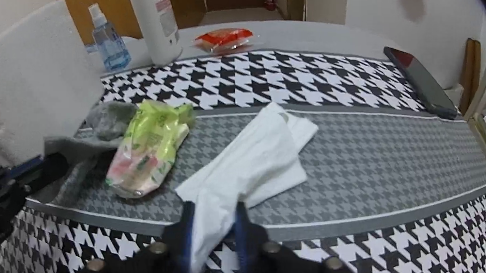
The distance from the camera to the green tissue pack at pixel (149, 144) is 146 millimetres.
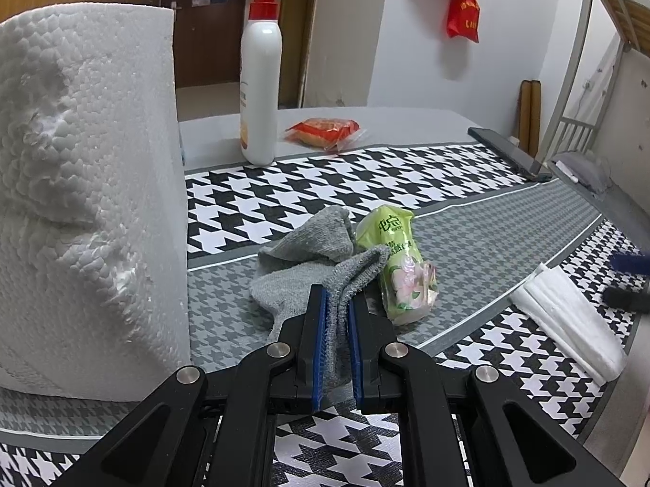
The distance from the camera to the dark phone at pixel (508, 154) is 406 millimetres.
